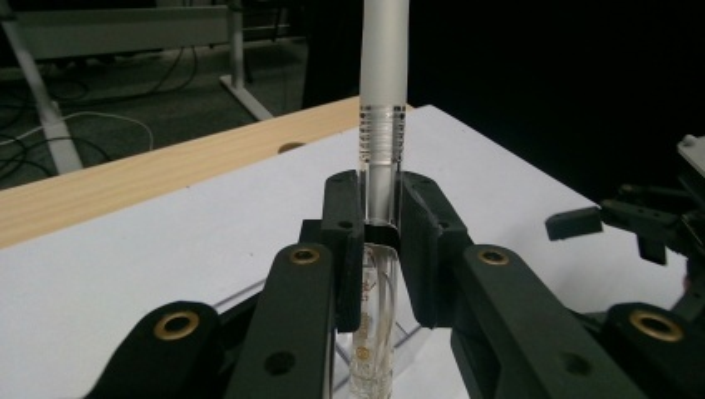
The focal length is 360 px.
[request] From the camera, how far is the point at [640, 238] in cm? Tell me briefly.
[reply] About 27.1cm from the camera.
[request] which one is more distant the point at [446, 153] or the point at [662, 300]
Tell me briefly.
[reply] It's the point at [446, 153].
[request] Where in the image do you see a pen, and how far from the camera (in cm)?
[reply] [383, 100], 10.1cm
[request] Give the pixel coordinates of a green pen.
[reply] No green pen in view, so I can't say.
